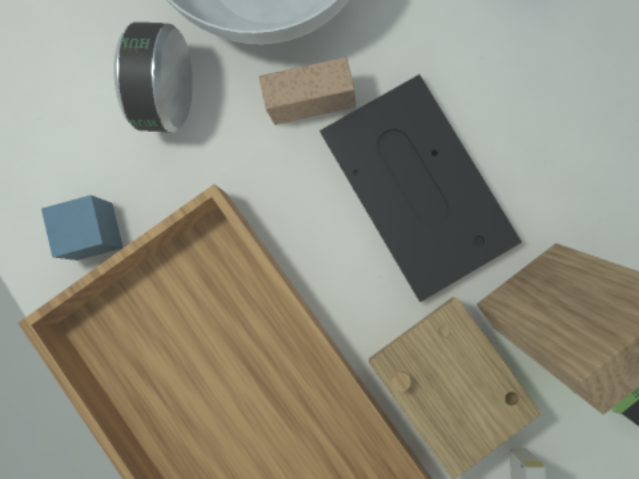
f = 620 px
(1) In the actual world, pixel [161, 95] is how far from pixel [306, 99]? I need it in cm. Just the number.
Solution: 11.0
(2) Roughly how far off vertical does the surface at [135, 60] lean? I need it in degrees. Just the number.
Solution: 87
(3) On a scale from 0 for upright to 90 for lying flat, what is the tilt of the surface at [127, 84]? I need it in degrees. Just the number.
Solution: 63
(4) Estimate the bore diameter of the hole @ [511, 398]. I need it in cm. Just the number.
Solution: 1.1
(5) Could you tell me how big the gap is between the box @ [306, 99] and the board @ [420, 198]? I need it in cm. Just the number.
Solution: 0.5
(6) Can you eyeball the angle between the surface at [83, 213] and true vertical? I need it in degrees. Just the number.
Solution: 90
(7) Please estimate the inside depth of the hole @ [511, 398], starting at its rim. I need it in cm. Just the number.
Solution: 0.9
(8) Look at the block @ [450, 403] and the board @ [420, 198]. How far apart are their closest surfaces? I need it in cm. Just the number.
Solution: 1.0
